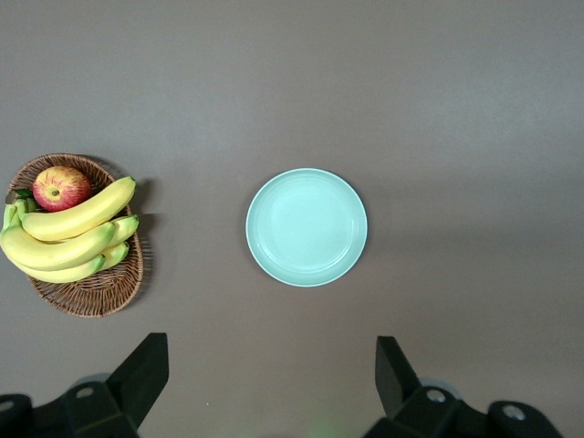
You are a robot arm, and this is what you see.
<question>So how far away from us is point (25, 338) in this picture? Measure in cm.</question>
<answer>65.0 cm</answer>
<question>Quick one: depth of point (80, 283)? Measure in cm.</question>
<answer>61.6 cm</answer>
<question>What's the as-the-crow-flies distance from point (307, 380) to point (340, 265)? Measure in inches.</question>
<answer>9.4 in</answer>
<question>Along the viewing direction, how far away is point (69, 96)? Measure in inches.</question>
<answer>22.2 in</answer>
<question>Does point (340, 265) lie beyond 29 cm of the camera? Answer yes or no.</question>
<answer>Yes</answer>
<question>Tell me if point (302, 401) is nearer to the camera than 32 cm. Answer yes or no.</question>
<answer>No</answer>
